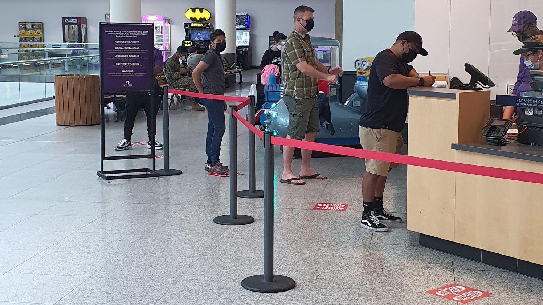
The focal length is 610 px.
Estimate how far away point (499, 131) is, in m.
3.98
